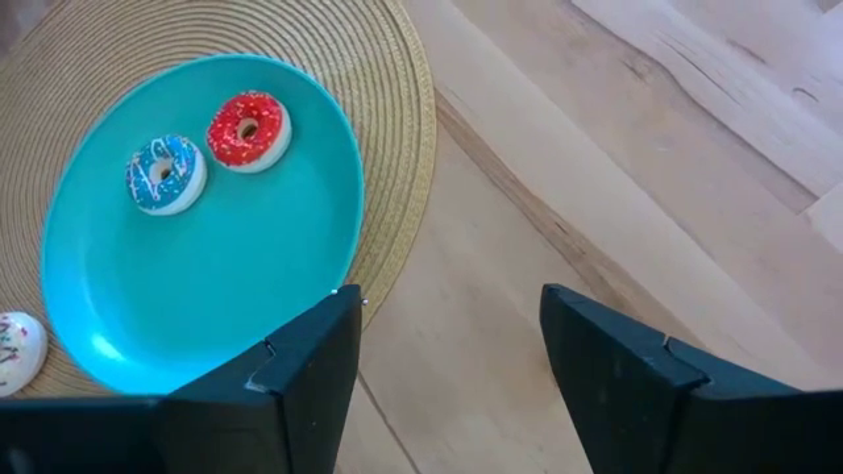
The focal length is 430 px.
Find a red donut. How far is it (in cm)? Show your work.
Pixel: (250, 131)
Edge pixels: (220, 162), (280, 103)
Apparent span = sqrt((280 - 220)^2 + (162 - 103)^2) = 84 px
Physical span: about 4.8 cm
Distance from the camera = focal length * physical span / apparent span = 430 * 4.8 / 84 = 24.6 cm
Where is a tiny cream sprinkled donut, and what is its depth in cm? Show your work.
Pixel: (21, 321)
Edge pixels: (23, 314), (23, 386)
Apparent span = 386 - 314 = 72 px
Physical span: about 4.2 cm
Distance from the camera = focal length * physical span / apparent span = 430 * 4.2 / 72 = 25.1 cm
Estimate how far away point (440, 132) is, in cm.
24.5
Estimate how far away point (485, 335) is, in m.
0.213
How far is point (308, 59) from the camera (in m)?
0.274
